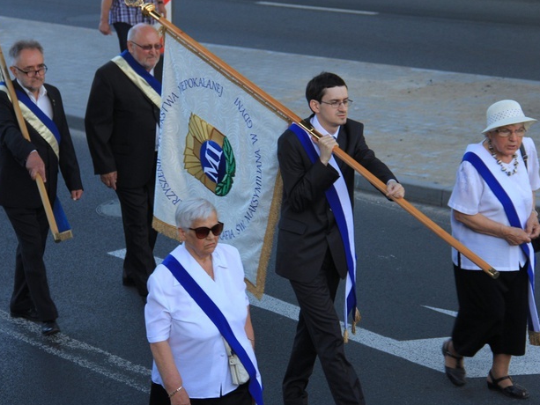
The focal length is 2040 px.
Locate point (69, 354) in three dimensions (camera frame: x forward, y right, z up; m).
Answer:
(13.79, -1.36, -1.03)

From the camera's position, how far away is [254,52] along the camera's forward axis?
3390cm

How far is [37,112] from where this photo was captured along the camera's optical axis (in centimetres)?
1430

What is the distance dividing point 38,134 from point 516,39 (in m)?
21.8

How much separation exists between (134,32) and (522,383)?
4.23 meters

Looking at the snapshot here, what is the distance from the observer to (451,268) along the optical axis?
654 inches

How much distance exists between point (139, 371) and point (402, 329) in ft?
6.92

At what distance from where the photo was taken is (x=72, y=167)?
14853mm

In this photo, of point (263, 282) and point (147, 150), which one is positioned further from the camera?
point (147, 150)

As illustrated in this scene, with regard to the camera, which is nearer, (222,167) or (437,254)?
(222,167)

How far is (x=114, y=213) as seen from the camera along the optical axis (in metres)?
19.6

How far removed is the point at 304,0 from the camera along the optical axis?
44.9 metres

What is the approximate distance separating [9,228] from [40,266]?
4.56m

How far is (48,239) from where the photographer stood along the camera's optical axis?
1811 cm

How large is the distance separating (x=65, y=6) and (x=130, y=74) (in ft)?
96.6

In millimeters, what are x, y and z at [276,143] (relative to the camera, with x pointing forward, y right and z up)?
(11844, 36, 340)

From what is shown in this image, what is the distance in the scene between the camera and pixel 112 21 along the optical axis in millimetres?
26104

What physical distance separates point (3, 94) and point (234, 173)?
7.78 feet

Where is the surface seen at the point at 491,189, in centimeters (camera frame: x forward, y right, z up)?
(1194, 130, 7)

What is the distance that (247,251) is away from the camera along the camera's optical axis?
1250cm

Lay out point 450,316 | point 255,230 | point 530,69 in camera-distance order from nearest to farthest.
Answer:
point 255,230 → point 450,316 → point 530,69

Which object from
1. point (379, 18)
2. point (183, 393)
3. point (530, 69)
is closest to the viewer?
point (183, 393)

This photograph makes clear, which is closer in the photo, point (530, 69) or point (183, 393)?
point (183, 393)
